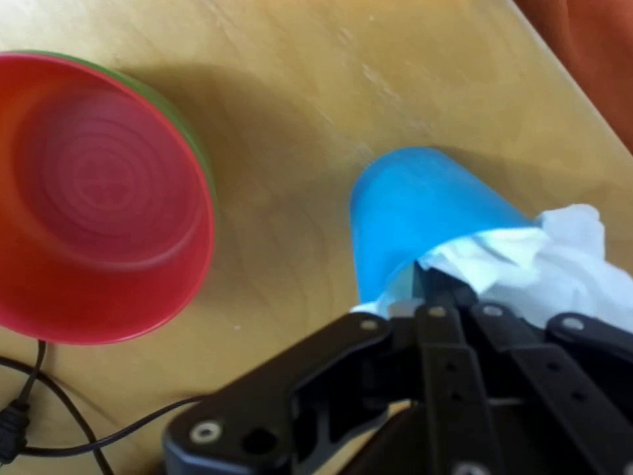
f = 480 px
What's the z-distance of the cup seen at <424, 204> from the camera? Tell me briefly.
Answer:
Looks like 17.5 centimetres.
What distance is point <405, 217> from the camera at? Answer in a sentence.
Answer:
Point <405, 217> sits about 17.4 centimetres away.
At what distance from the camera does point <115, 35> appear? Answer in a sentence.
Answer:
That's 21.3 centimetres.
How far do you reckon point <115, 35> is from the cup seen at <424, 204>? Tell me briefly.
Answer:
Around 15.0 centimetres, point to point.
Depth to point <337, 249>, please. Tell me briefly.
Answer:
25.4 centimetres or so.
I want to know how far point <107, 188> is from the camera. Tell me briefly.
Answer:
23.3 centimetres from the camera.
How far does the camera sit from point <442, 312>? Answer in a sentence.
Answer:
It's about 12.4 centimetres away.
